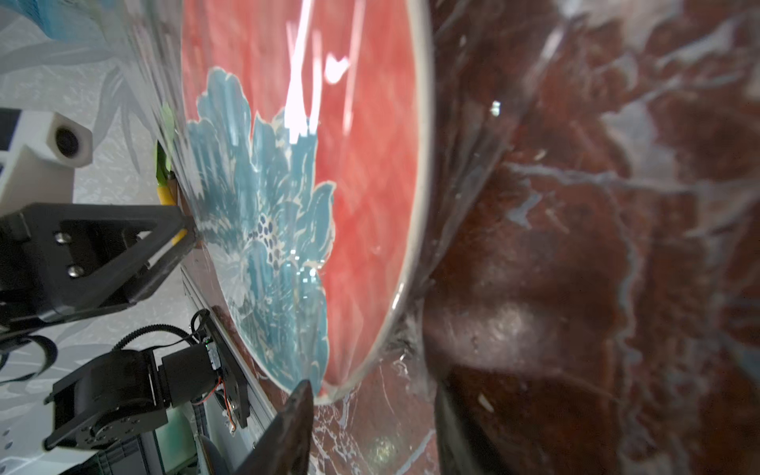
Prompt: Please give the horizontal and the vertical move that line up the jaws with the plate at x=307, y=80.
Response: Left: 2 cm, up: 9 cm

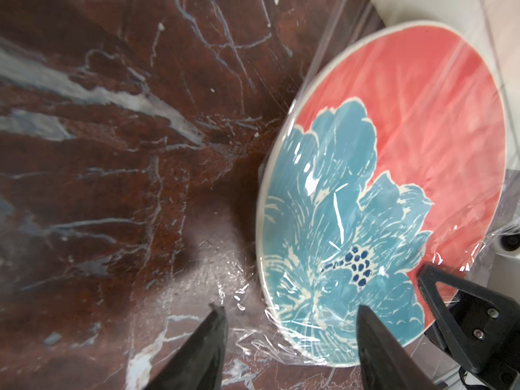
Prompt: Please give the horizontal and the vertical move that line up the jaws with the plate at x=384, y=175.
Response: Right: 7 cm, up: 3 cm

